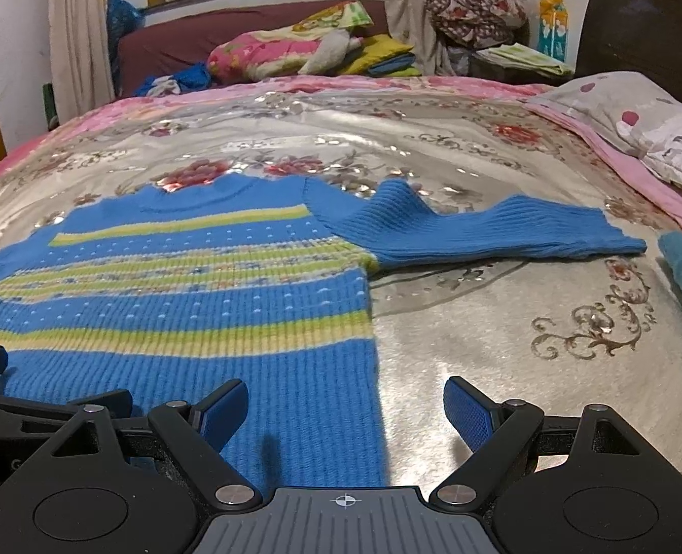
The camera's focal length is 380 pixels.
> Please tell me the depth of pixel <84, 433> as seen from the camera.
A) 4 cm B) 7 cm
B) 7 cm
> Estimate the distance between the camera and pixel <69, 327>.
A) 13 cm B) 5 cm C) 21 cm D) 8 cm
C) 21 cm
> Can you measure pixel <168, 197> to pixel <69, 327>?
A) 14 cm B) 21 cm
B) 21 cm
> Does pixel <109, 267> or pixel <438, 454> sit farther from the camera?
A) pixel <109, 267> B) pixel <438, 454>
A) pixel <109, 267>
> I want to know how far pixel <330, 167> is from the camera.
A) 136 cm B) 46 cm C) 79 cm
B) 46 cm
